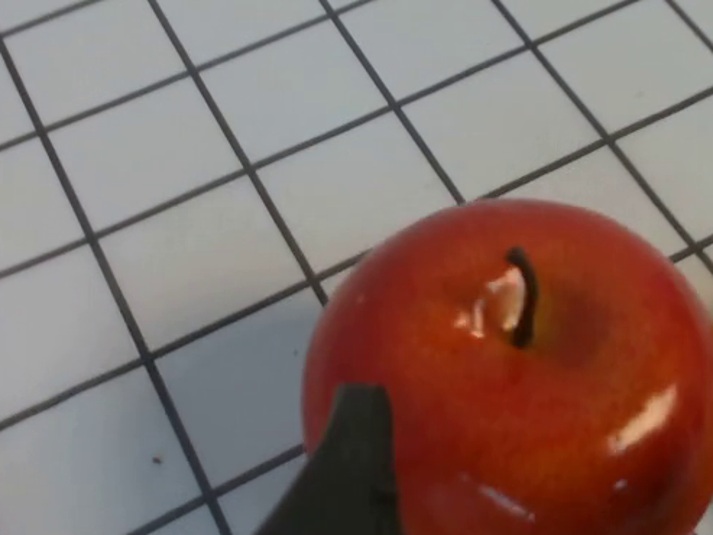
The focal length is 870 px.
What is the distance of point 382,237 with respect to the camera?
9.42 inches

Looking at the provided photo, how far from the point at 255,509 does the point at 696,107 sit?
0.554 feet

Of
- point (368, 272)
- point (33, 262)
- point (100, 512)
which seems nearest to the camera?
point (368, 272)

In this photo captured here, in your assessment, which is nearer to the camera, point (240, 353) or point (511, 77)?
point (240, 353)

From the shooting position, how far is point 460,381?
0.149 m

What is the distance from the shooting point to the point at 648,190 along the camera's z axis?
0.247 meters

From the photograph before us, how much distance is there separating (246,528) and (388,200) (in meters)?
0.096

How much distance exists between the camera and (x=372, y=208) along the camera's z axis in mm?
243

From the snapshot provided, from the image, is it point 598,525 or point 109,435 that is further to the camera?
point 109,435

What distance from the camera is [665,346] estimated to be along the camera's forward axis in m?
0.153

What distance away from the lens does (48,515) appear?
20.5cm

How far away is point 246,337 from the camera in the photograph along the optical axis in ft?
0.739

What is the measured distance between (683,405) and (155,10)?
0.201 m

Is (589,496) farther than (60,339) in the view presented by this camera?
No

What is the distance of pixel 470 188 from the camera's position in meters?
0.246

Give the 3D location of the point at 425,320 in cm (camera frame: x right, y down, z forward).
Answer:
(1.2, 0.9, 15.6)

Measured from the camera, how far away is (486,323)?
155 mm

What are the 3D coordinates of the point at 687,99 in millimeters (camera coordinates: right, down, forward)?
(96, -49, 260)

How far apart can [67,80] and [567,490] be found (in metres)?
0.193

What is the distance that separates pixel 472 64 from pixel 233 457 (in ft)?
0.449

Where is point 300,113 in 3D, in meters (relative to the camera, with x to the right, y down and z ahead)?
(-0.017, -0.045, 0.257)

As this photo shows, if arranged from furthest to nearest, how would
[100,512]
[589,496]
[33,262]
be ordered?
[33,262], [100,512], [589,496]

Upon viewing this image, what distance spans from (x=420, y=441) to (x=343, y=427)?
0.178 ft
